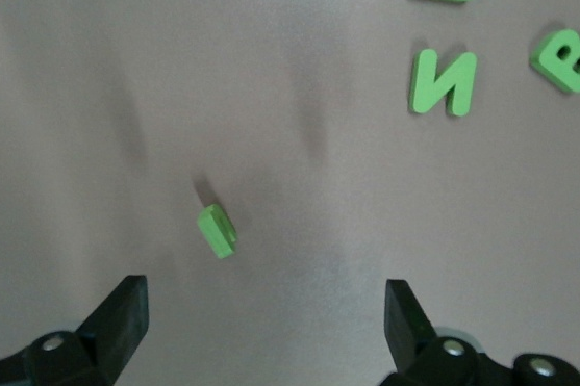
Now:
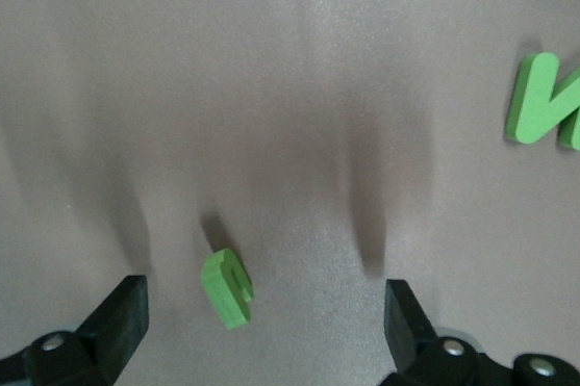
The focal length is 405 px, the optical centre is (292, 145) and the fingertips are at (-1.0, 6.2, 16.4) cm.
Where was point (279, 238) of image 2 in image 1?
[253, 194]
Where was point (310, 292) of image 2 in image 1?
[279, 233]
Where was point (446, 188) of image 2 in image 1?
[371, 150]
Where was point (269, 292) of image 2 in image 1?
[248, 235]
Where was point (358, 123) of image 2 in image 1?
[304, 106]
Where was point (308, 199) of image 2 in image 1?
[272, 164]
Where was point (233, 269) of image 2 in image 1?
[221, 218]
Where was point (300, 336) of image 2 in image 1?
[274, 268]
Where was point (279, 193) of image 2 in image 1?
[251, 161]
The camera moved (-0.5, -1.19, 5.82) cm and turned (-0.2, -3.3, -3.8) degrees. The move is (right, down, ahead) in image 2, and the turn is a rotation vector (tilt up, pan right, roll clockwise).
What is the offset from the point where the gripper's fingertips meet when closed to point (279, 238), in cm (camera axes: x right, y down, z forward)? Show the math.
Same point in image 1: (253, 194)
Lens distortion: small
Corrected for the turn = (253, 194) rotated by (0.2, 3.3, 3.8) degrees = (273, 190)
Parallax in y = 190 - 238 = -48 px
Pixels from centre = 190 - 145 = 45 px
Depth = (focal length * move down - pixels from centre * move ahead) / parallax = (405 * (-1.19) - 45 * 5.82) / (-48) = (-481.95 - 261.9) / (-48) = -743.85 / (-48) = 15.5 cm
Right of the camera = (x - centre x) * depth / focal length = (279 - 292) * 15.5 / 405 = -0.5 cm
Down from the camera = (y - centre y) * depth / focal length = (238 - 145) * 15.5 / 405 = 3.6 cm
From the fingertips = (right, down, depth) - fingertips = (-0.5, 3.6, 15.5) - (-1.0, 6.2, 16.4) = (0.5, -2.6, -0.9) cm
Between the fingers? no
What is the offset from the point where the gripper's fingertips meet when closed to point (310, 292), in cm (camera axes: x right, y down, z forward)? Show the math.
Same point in image 1: (279, 233)
Lens distortion: small
Corrected for the turn = (279, 233) rotated by (0.2, 3.3, 3.8) degrees = (297, 231)
Parallax in y = 231 - 292 = -61 px
Pixels from centre = 231 - 145 = 86 px
Depth = (focal length * move down - pixels from centre * move ahead) / parallax = (405 * (-1.19) - 86 * 5.82) / (-61) = (-481.95 - 500.52) / (-61) = -982.47 / (-61) = 16.1 cm
Right of the camera = (x - centre x) * depth / focal length = (310 - 292) * 16.1 / 405 = 0.7 cm
Down from the camera = (y - centre y) * depth / focal length = (292 - 145) * 16.1 / 405 = 5.8 cm
From the fingertips = (right, down, depth) - fingertips = (0.7, 5.8, 16.1) - (-1.0, 6.2, 16.4) = (1.7, -0.4, -0.3) cm
Between the fingers? yes
